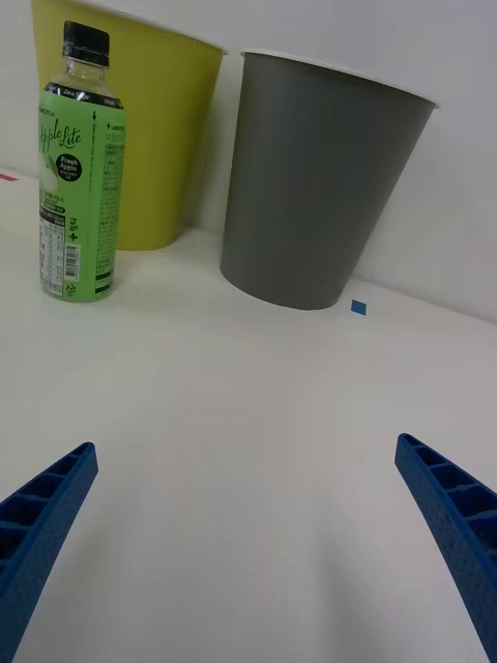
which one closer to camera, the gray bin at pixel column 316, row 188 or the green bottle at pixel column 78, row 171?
green bottle
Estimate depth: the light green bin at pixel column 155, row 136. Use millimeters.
419
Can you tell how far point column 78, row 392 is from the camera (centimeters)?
26.9
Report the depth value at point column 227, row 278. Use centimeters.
48.2
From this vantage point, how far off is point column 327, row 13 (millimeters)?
465
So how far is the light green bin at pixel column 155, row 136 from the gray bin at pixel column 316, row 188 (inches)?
7.0
